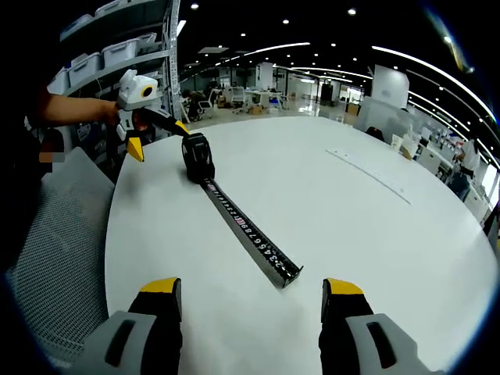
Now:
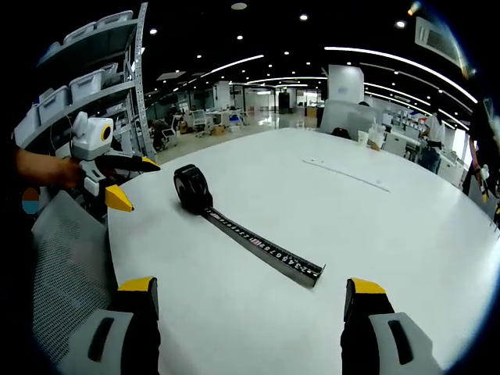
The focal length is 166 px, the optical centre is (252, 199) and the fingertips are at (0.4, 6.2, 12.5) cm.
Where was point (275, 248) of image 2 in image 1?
[256, 232]
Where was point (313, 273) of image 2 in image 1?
[287, 271]
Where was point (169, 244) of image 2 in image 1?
[162, 205]
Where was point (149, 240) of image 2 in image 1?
[146, 198]
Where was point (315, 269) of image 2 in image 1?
[291, 268]
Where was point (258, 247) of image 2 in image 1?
[240, 227]
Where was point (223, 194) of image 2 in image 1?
[228, 168]
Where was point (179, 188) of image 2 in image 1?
[184, 155]
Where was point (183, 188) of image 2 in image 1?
[186, 155]
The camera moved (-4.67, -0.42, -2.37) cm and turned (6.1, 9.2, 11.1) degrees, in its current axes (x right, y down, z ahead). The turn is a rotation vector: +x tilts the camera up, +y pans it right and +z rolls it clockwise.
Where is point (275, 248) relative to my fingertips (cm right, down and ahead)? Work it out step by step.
Match in image 1: (256, 232)
Lens distortion: small
With the camera's turn undone = (256, 232) rotated by (-6.1, -9.2, -11.1) degrees = (237, 252)
Disparity in x = 237 - 275 = -38 px
Pixels from centre = 237 - 252 = -15 px
Depth = (focal length * move right - pixels from centre * move ahead) / disparity = (166 * (-4.67) - (-15) * (-2.37)) / (-38) = (-775.22 - 35.55) / (-38) = -810.77 / (-38) = 21.3 cm
Right of the camera ≈ 3.1 cm
Down from the camera ≈ 6.7 cm
Offset = (right, down, depth) - fingertips = (3.1, 6.7, 21.3) - (0.4, 6.2, 12.5) = (2.7, 0.5, 8.8) cm
Would the fingertips close on that exact spot? no
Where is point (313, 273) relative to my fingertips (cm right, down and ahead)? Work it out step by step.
Match in image 1: (287, 271)
Lens distortion: too large to triangulate
Estimated depth ≈ 17.6 cm
Right of the camera ≈ 7.4 cm
Down from the camera ≈ 8.9 cm
Offset = (right, down, depth) - fingertips = (7.4, 8.9, 17.6) - (0.4, 6.2, 12.5) = (7.0, 2.7, 5.1) cm
Would the fingertips close on that exact spot? no
